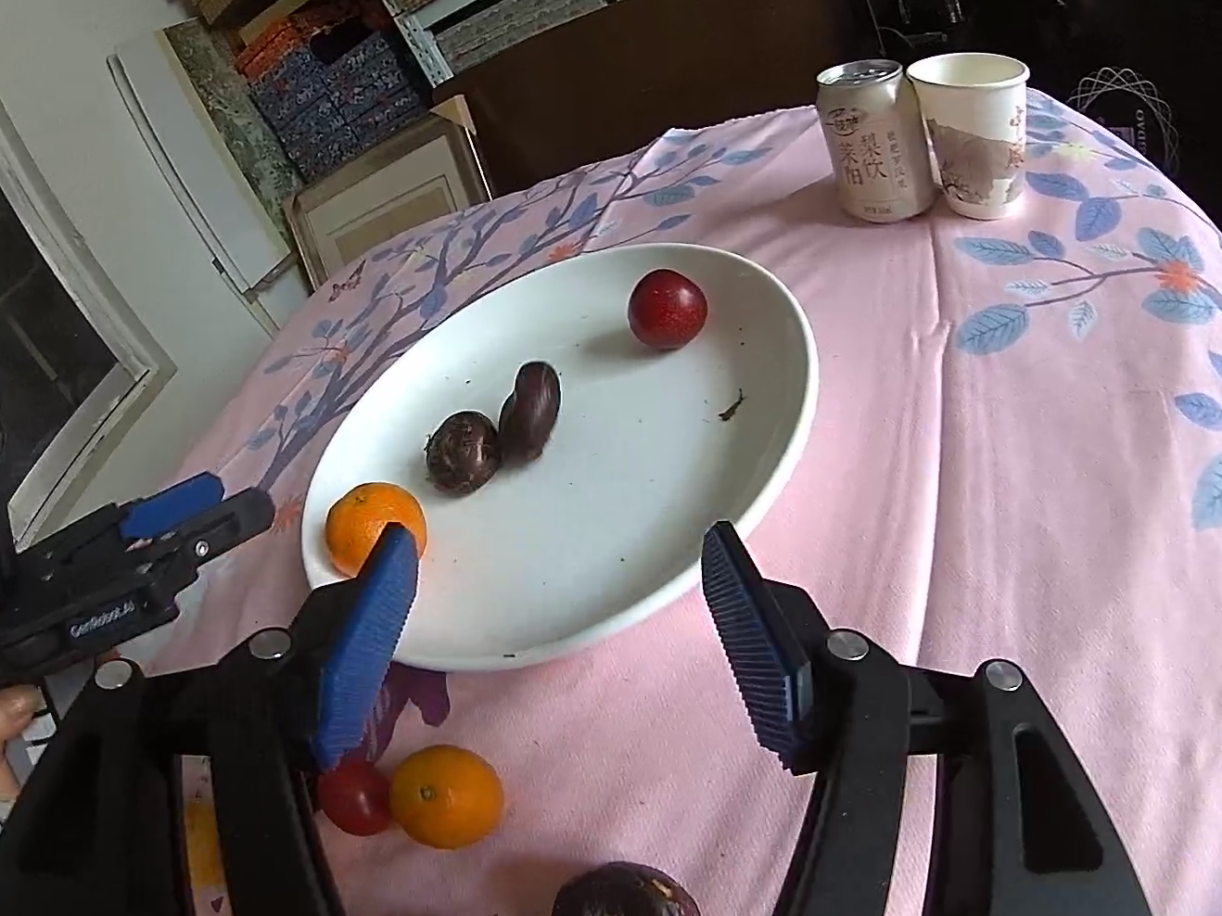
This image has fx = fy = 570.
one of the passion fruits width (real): 0.04 meters
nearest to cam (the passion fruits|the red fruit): the red fruit
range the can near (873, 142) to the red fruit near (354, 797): 0.39 meters
